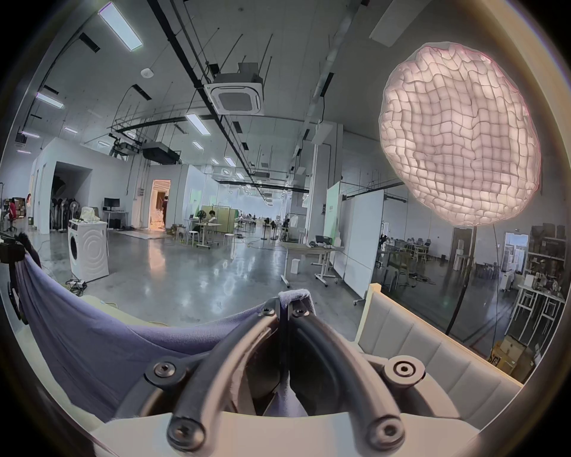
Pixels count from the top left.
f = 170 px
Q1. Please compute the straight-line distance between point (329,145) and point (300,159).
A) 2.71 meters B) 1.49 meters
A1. B) 1.49 meters

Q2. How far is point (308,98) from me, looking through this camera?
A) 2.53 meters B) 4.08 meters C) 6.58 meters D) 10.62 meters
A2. B) 4.08 meters

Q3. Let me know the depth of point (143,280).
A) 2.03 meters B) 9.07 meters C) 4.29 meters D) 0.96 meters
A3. A) 2.03 meters

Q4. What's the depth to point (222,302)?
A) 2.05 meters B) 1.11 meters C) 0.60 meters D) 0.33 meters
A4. A) 2.05 meters

